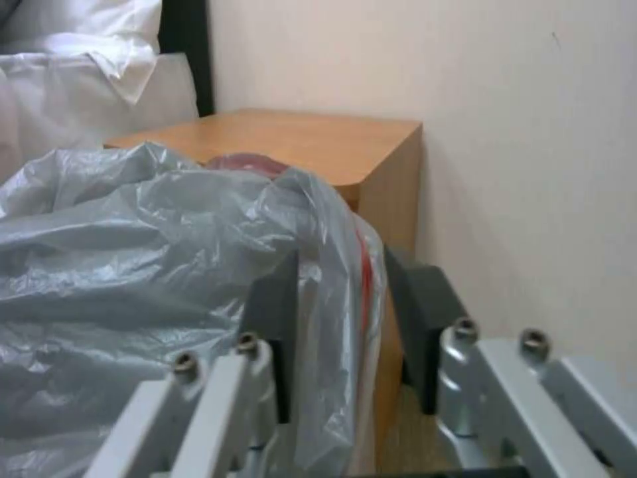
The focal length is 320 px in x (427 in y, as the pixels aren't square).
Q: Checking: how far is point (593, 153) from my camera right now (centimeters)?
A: About 47.9 cm
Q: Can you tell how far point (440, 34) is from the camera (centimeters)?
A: About 52.6 cm
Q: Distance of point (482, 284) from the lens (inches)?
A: About 23.9 in
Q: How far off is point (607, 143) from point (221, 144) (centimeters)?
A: About 55.7 cm
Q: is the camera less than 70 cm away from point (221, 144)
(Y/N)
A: Y
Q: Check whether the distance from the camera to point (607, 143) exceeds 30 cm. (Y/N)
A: Y
